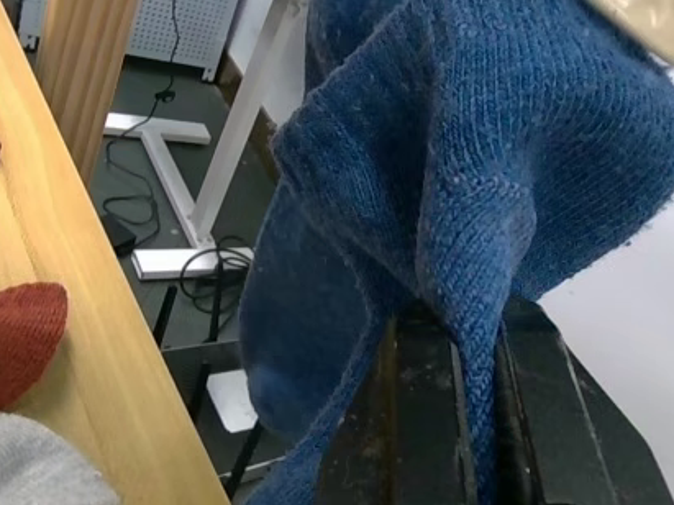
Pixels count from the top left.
does the camera sit more than 20 centimeters from pixel (610, 122)
Answer: Nope
Camera-to-pixel (612, 200) range?
Answer: Approximately 8.7 centimeters
Depth to pixel (528, 323), please.
Answer: Approximately 7.5 centimeters
